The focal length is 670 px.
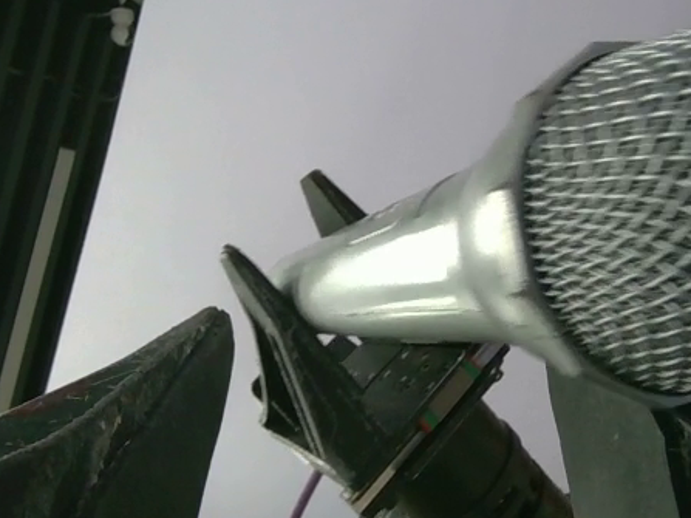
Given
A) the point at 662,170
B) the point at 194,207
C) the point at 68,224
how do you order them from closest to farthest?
the point at 662,170
the point at 194,207
the point at 68,224

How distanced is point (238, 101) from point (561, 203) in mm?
805

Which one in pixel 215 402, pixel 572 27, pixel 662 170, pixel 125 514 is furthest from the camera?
pixel 572 27

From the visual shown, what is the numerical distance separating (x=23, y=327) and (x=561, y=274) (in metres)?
2.791

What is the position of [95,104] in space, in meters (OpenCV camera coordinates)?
(-0.947, -0.591, 2.607)

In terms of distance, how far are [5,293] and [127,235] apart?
72.48 inches

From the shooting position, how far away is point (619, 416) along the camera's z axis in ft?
0.323

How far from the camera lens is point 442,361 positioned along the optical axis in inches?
9.39

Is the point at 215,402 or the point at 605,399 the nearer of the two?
the point at 605,399

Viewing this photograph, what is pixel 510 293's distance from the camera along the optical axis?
77 millimetres

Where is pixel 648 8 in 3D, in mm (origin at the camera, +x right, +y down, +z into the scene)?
(340, -281, 706)

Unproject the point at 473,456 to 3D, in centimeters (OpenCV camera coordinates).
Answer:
(4.9, 7.5, 25.4)

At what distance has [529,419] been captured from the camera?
2.440 feet

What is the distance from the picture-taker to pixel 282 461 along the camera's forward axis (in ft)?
2.701

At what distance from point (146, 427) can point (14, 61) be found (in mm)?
2486

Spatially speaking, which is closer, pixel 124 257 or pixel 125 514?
pixel 125 514

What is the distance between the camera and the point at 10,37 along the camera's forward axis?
6.980 ft

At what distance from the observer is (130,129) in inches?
34.52

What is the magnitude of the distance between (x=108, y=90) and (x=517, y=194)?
277.8 cm

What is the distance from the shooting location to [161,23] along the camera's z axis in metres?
0.865

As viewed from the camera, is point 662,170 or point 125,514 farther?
point 125,514

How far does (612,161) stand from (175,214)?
2.723 feet

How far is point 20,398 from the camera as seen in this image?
2.658 meters
